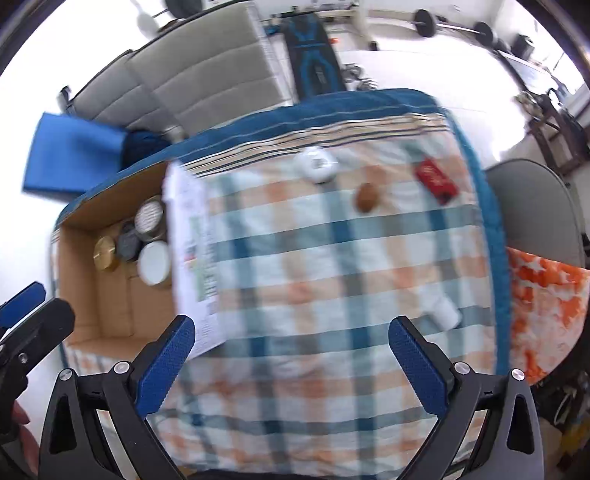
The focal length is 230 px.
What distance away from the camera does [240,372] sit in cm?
29.4

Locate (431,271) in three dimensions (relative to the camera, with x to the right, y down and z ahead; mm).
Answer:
(182, 40, 273)

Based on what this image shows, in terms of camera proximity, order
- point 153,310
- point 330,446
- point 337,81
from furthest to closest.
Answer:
point 337,81
point 153,310
point 330,446

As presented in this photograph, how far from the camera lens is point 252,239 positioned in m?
0.32

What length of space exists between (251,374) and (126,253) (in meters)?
0.29

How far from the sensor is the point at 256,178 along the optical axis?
0.33 meters

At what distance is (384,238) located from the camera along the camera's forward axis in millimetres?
292

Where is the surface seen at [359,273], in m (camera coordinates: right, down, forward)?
(0.083, 0.043, 0.292)

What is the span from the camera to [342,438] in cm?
25.2

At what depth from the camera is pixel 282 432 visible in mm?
267

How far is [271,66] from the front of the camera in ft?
1.78

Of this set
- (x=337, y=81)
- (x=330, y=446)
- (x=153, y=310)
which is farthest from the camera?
(x=337, y=81)

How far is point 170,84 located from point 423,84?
137.9 centimetres

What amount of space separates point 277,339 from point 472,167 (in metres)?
0.37

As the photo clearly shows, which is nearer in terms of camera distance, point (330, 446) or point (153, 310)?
point (330, 446)

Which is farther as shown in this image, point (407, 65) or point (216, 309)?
point (407, 65)

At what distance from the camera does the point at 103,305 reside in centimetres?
34.9

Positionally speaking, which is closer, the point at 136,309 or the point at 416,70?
the point at 136,309

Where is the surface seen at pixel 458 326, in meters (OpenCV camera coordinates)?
(0.228, 0.116, 0.250)

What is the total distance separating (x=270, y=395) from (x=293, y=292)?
0.16 m

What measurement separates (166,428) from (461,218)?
2.048 ft

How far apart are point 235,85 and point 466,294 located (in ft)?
2.50

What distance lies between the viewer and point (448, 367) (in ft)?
0.20
